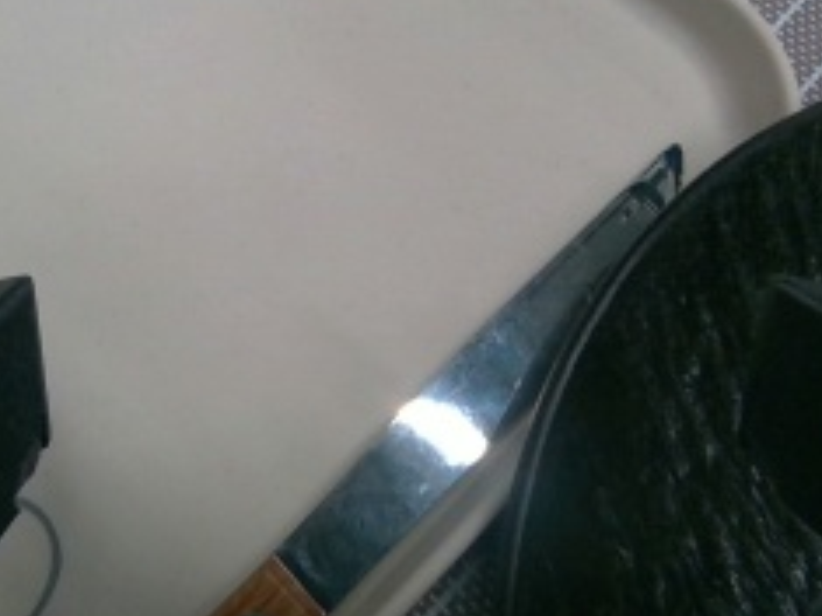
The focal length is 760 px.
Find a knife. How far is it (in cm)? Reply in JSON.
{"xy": [477, 393], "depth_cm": 13.5}
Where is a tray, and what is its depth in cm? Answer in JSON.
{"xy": [253, 85], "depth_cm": 15.8}
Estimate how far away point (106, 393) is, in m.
0.14
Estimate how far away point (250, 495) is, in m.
0.13
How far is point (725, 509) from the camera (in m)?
0.12
